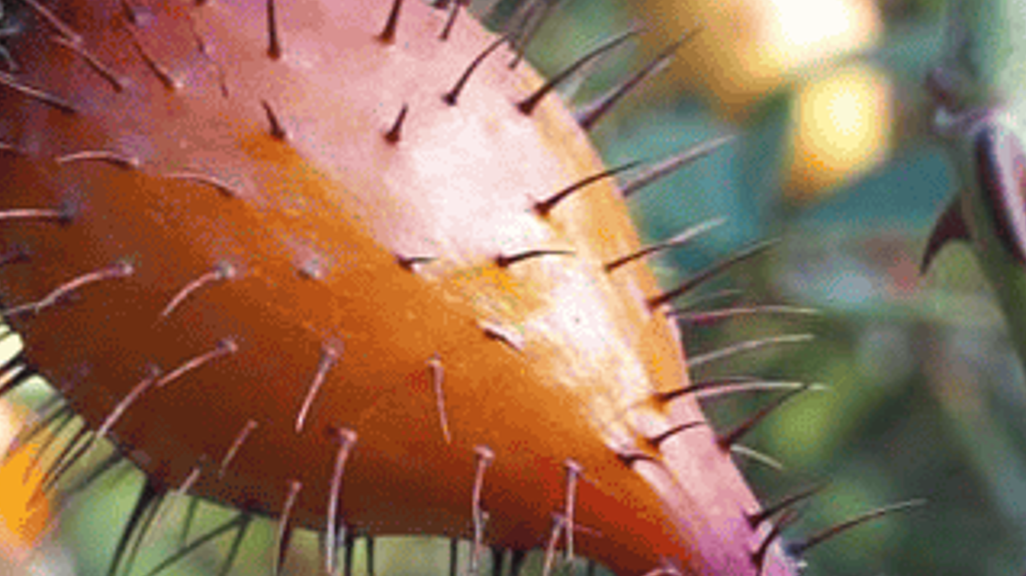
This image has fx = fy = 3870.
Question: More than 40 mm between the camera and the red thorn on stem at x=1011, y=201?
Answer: Yes

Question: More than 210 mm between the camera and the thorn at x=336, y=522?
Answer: No

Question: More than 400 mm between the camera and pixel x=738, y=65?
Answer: No

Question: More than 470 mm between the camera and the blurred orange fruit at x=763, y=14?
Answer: No

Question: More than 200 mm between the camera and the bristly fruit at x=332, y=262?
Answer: No

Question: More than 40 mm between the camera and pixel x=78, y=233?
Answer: Yes

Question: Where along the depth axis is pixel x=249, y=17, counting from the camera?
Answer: About 99 mm

